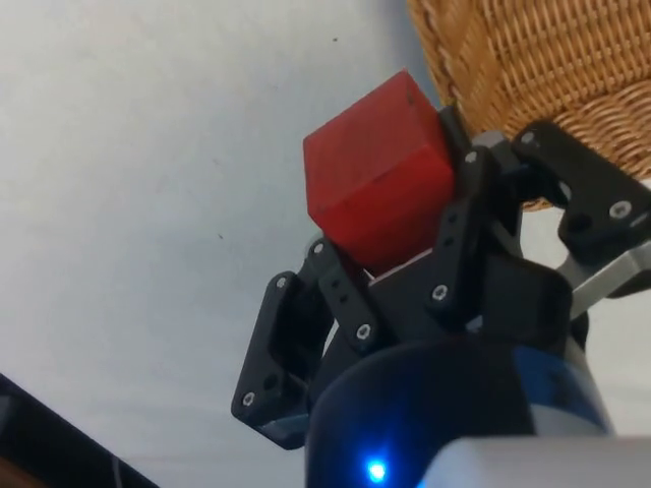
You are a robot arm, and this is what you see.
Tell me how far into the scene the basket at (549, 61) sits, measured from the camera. 366 millimetres
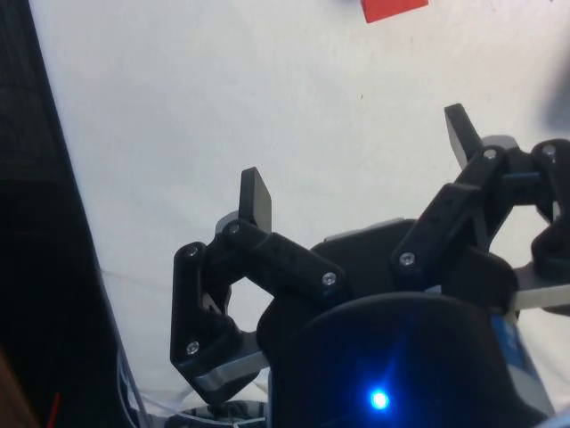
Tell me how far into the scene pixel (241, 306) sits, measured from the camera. 763 millimetres
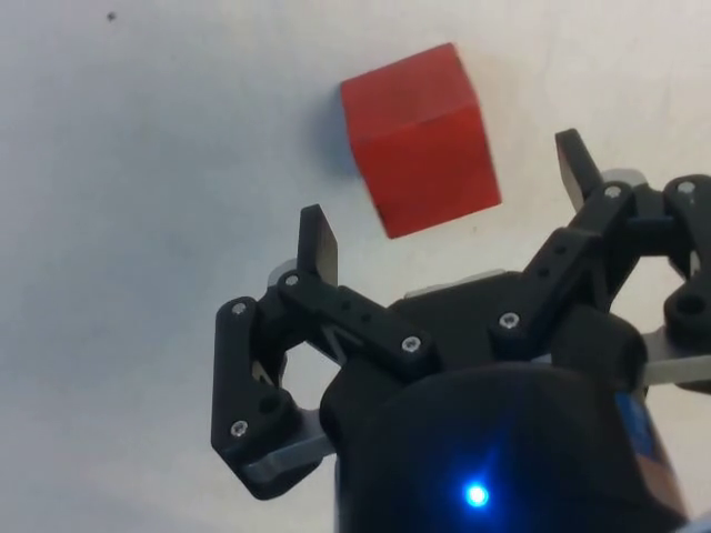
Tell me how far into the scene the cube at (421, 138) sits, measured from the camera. 246 millimetres
